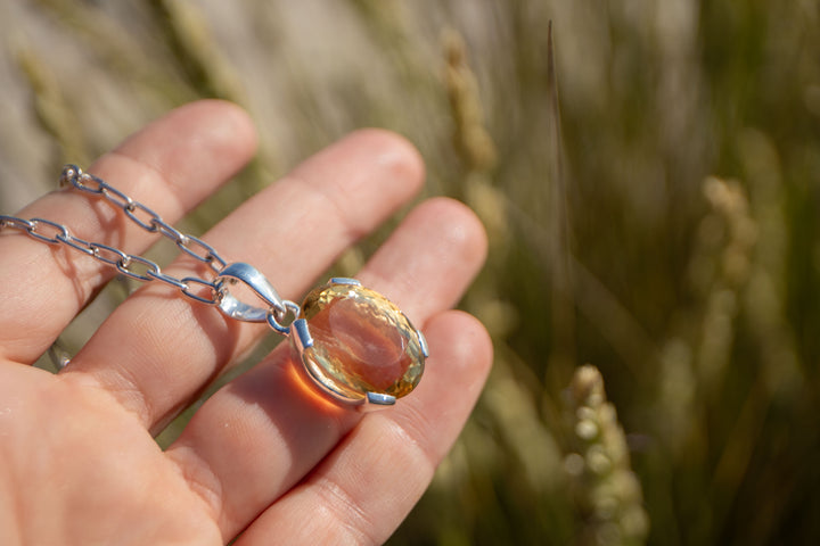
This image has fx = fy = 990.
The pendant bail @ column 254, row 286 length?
0.5 inches
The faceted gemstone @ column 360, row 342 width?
0.7 inches
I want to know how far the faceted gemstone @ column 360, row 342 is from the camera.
6.5 inches
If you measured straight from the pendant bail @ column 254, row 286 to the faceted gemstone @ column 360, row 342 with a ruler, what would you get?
0.8 inches
